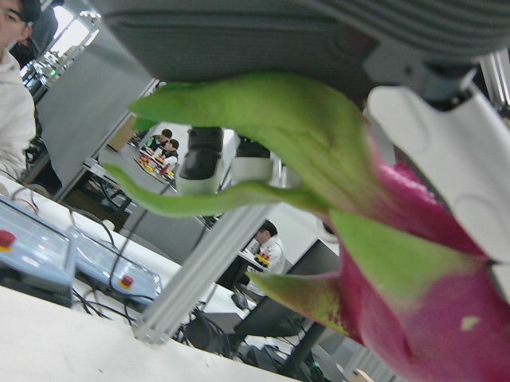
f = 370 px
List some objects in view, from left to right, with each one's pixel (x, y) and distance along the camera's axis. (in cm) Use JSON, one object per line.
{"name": "red emergency stop button", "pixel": [7, 239], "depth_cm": 54.1}
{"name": "blue control box", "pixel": [37, 259], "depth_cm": 58.8}
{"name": "blue control box", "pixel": [100, 265], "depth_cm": 91.1}
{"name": "red emergency stop button", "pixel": [126, 282], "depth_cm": 90.3}

